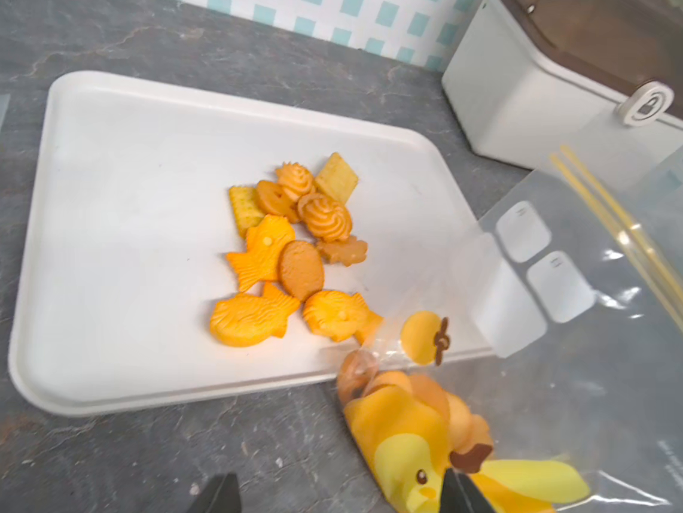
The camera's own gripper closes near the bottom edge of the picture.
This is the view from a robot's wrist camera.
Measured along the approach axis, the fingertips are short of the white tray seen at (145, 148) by 0.266 m.
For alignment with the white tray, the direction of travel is left.
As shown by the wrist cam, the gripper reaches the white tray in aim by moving up.
